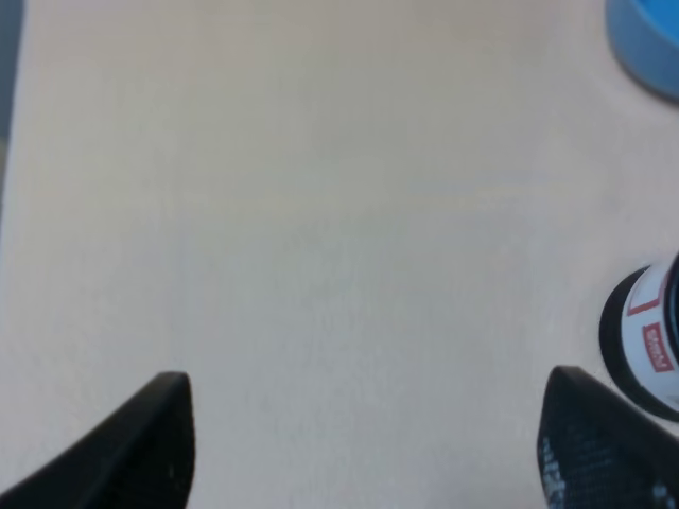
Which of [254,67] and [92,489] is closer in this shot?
[92,489]

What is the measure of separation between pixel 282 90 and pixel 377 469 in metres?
0.219

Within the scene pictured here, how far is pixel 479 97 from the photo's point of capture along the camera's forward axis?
369 millimetres

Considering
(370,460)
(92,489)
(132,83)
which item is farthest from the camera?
(132,83)

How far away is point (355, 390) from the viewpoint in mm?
336

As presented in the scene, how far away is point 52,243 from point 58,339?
56mm

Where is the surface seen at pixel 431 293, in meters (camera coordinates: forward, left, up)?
(0.344, -0.050, -0.023)

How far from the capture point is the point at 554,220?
347 millimetres

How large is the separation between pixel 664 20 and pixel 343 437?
292mm

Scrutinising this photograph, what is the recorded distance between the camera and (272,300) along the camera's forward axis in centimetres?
35.2

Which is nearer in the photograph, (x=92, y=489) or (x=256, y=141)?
(x=92, y=489)

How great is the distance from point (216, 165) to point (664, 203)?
24.6cm

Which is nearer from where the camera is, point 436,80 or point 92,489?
point 92,489

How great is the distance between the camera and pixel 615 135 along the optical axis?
35.5 cm

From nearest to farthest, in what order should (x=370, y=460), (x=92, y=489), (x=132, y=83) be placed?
(x=92, y=489)
(x=370, y=460)
(x=132, y=83)

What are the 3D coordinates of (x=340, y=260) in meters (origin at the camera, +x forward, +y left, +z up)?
(0.354, -0.001, -0.005)

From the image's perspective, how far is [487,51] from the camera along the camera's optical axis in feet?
1.231

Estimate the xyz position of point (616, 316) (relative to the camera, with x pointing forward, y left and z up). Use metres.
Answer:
(0.314, -0.134, -0.032)

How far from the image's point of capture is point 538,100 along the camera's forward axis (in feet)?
1.197

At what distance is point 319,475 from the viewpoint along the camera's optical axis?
0.328 m

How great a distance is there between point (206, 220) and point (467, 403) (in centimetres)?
17.4

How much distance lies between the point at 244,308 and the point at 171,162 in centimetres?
9.9

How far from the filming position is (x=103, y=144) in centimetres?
38.7
